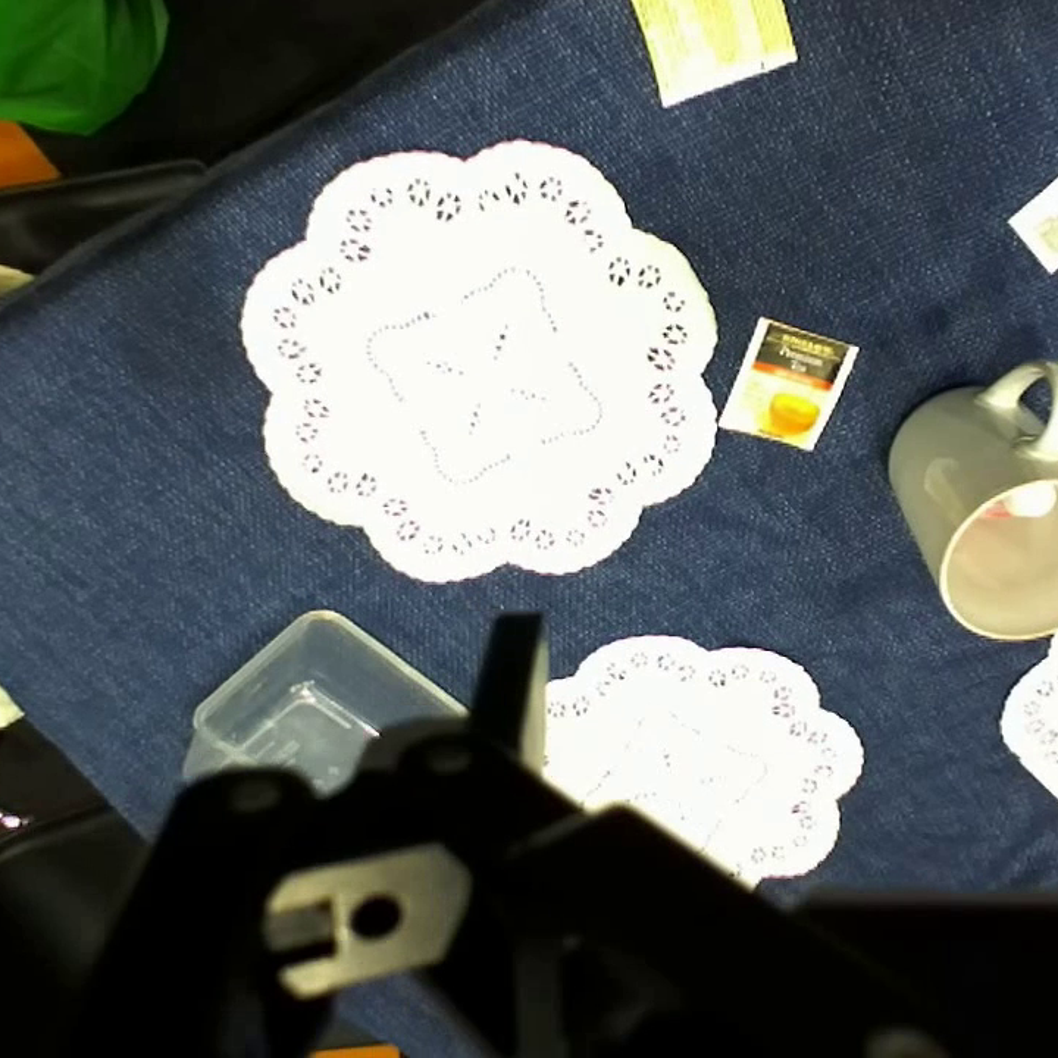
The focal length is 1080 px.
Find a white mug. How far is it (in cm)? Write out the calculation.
Location: (1042, 548)
Endpoints: (971, 387), (1057, 630)
Apparent size = sqrt((1057 - 971)**2 + (630 - 387)**2) = 258 px
True size ~ 13.2 cm
Depth = focal length * true size / apparent size = 1080 * 13.2 / 258 = 55.3 cm
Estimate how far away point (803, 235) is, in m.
0.542
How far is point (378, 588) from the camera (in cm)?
63.6
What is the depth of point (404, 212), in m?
0.525
